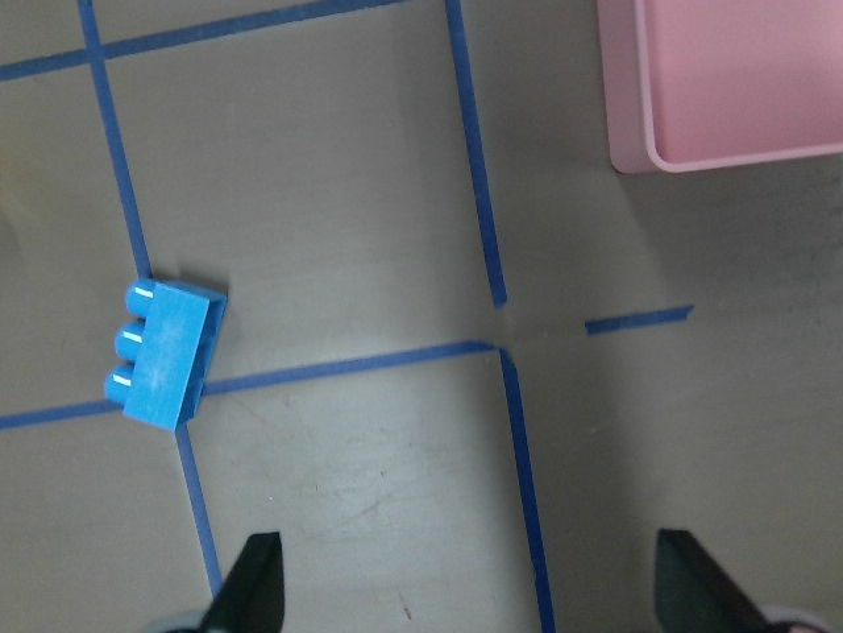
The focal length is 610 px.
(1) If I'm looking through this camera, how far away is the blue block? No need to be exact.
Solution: 40 cm
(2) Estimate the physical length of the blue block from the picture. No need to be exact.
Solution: 10 cm
